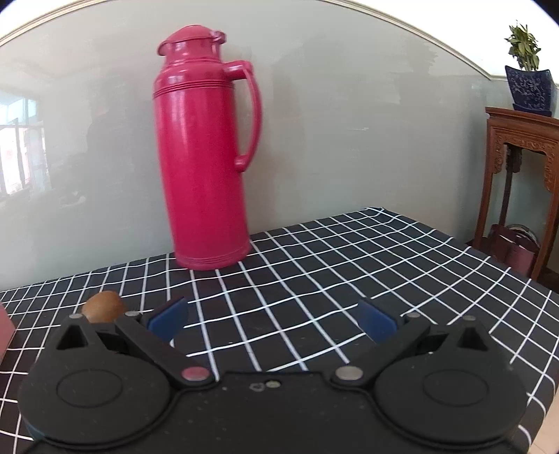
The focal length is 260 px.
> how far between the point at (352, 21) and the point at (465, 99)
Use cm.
That's roughly 59.1 cm.
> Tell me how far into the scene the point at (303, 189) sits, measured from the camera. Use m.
Around 0.552 m.
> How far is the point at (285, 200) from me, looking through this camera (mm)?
Close to 546 mm.
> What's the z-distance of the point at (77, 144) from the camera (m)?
That's 0.350 m.
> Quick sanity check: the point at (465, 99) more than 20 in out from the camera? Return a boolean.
true
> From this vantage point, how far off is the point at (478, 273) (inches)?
Maybe 12.0 in.
